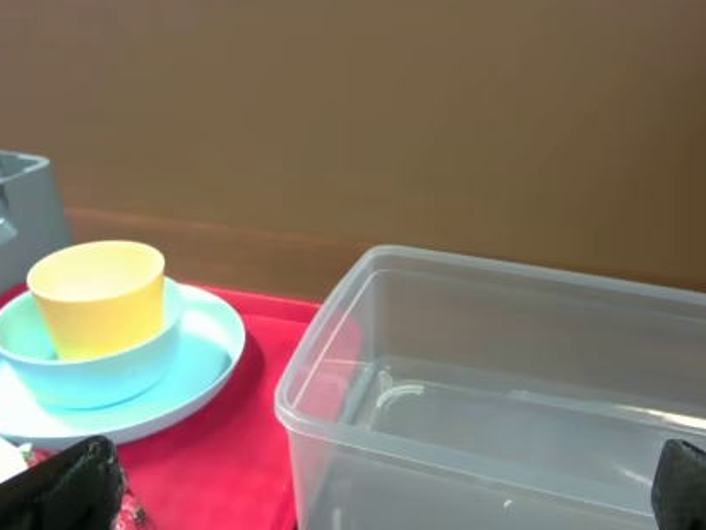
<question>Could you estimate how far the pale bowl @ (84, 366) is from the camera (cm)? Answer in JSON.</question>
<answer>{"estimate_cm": 32.9}</answer>
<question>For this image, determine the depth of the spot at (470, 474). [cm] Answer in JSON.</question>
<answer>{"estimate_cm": 20.3}</answer>
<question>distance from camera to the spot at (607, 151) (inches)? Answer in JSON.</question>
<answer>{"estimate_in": 20.6}</answer>
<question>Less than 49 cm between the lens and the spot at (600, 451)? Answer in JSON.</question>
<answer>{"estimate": true}</answer>
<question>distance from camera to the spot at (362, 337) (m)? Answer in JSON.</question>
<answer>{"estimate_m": 0.361}</answer>
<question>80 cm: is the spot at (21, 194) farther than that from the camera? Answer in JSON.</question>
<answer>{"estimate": false}</answer>
